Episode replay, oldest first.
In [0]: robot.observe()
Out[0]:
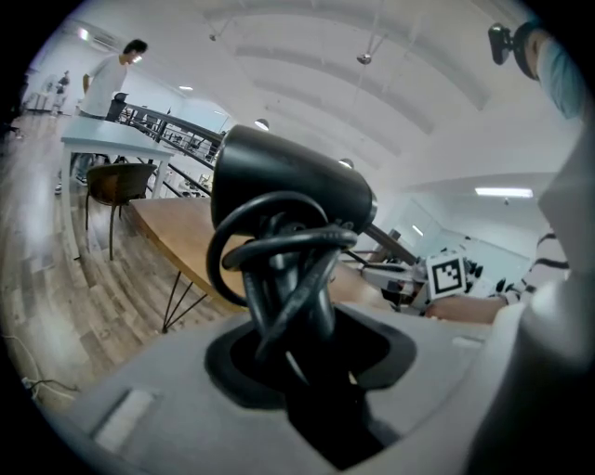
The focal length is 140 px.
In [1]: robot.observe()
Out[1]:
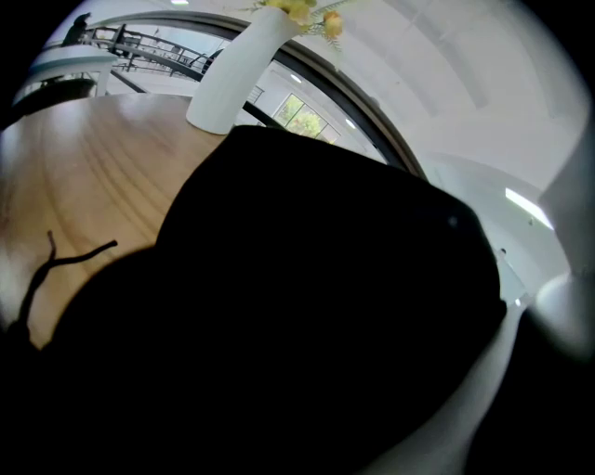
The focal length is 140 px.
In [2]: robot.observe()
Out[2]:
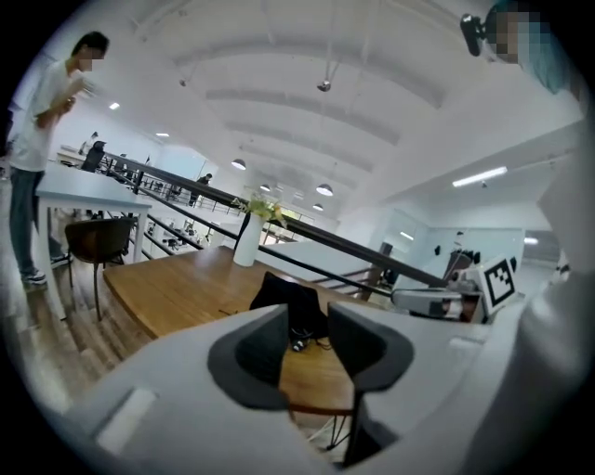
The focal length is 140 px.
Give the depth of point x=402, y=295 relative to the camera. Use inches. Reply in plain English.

Looks like 6.7in.

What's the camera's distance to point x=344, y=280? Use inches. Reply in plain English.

Looks like 32.1in.

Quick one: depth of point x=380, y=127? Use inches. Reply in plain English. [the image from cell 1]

Its depth is about 12.1in.

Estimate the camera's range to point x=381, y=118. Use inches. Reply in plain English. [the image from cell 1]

About 11.6in from the camera.

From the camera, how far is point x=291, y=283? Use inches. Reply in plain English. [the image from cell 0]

3.1in.

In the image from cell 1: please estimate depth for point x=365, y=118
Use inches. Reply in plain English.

Around 12.0in.

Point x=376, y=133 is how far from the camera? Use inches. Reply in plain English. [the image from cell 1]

Somewhere near 12.7in.

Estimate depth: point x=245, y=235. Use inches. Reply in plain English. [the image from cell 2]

It's 25.3in away.

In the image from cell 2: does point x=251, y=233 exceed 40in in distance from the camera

No

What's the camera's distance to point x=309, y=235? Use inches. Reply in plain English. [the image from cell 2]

The camera is 34.0in from point x=309, y=235.

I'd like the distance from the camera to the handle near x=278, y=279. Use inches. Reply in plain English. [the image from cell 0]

Looks like 3.2in.

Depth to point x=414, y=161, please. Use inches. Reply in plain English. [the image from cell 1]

Roughly 13.7in from the viewpoint.

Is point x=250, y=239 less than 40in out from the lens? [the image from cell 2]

Yes

